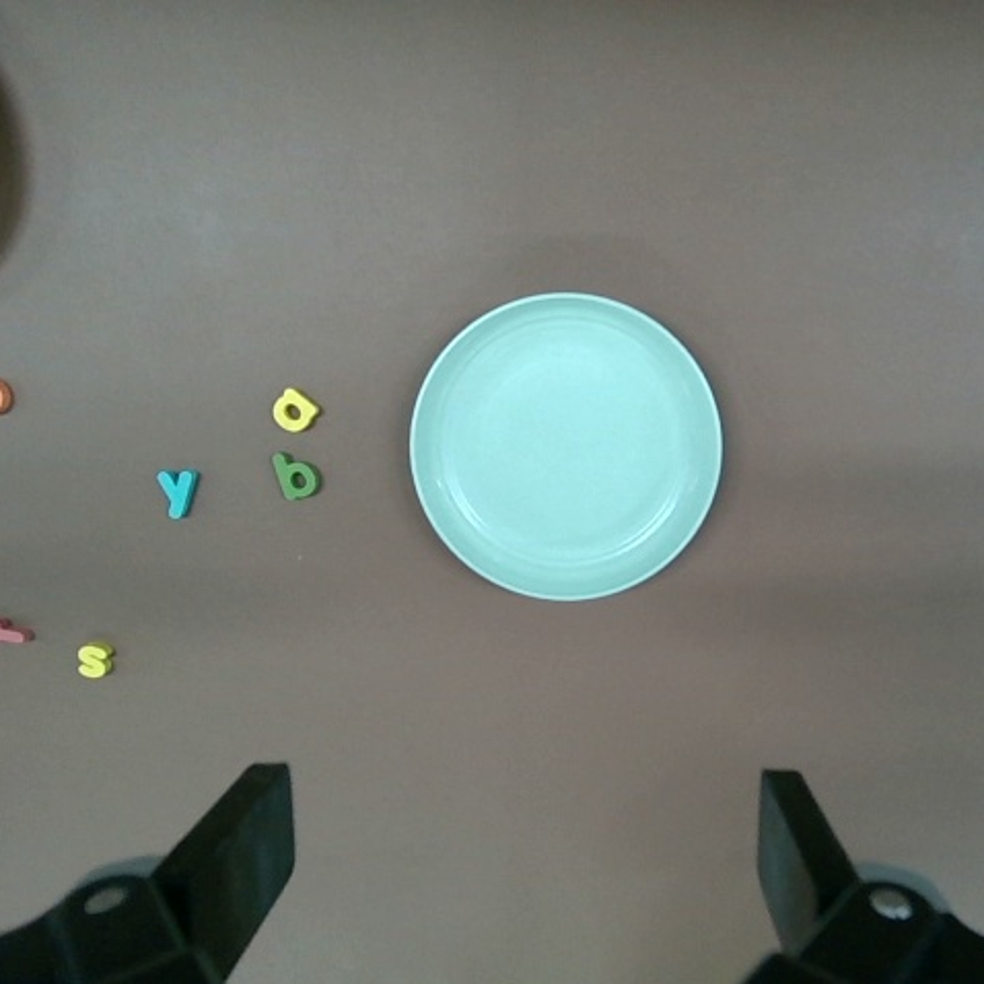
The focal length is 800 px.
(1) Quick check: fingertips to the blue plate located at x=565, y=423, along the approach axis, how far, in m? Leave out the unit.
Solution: 0.370
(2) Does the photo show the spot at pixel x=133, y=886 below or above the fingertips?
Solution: below
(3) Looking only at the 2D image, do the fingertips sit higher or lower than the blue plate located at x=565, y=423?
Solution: lower
